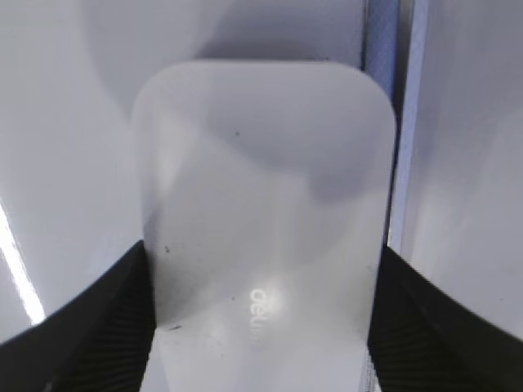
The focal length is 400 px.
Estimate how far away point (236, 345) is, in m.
0.116
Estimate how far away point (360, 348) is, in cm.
11.5
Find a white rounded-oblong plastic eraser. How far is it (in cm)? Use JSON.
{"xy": [265, 212], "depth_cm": 10.1}
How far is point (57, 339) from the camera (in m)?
0.073
